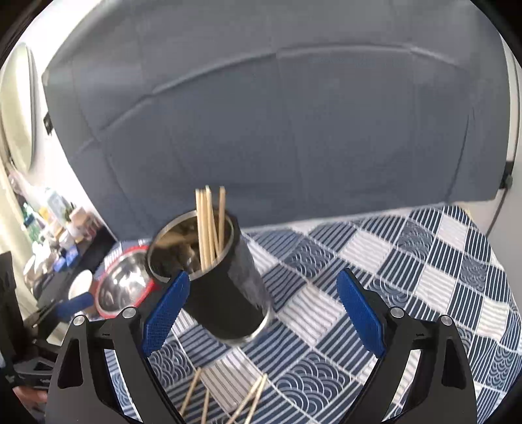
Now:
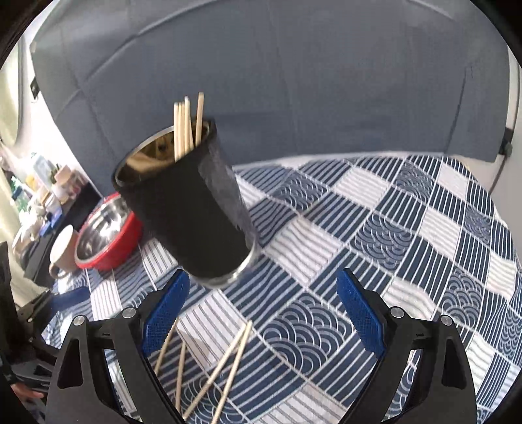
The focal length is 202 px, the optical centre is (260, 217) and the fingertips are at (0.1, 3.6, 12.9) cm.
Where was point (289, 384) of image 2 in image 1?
[297, 422]
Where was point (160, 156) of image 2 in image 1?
[182, 232]
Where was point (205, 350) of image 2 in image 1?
[226, 396]
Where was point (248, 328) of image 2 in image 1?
[263, 380]
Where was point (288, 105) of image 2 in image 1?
[299, 174]
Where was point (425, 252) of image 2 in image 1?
[419, 310]
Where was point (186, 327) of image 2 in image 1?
[209, 377]
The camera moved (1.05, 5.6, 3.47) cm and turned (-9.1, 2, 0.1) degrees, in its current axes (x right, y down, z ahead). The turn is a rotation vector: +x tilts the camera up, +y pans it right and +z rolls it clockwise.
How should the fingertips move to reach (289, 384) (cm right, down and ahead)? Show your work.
In image 1: (297, 422)
Lens distortion: too large to triangulate
Estimated depth ≈ 14.2 cm
Right of the camera ≈ 2.9 cm
Down from the camera ≈ 16.2 cm
From the fingertips = (right, down, depth) - fingertips = (2.9, 16.2, 14.2) - (0.1, 3.6, 12.9) = (2.8, 12.6, 1.3) cm
Would the fingertips close on that exact spot? no
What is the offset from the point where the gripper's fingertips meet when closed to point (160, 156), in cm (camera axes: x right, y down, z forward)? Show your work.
In image 1: (182, 232)
Lens distortion: too large to triangulate
Estimated depth ≈ 19.7 cm
Right of the camera ≈ -11.1 cm
Down from the camera ≈ -6.8 cm
From the fingertips = (right, down, depth) - fingertips = (-11.1, -6.8, 19.7) - (0.1, 3.6, 12.9) = (-11.2, -10.4, 6.8) cm
Would the fingertips close on that exact spot? no
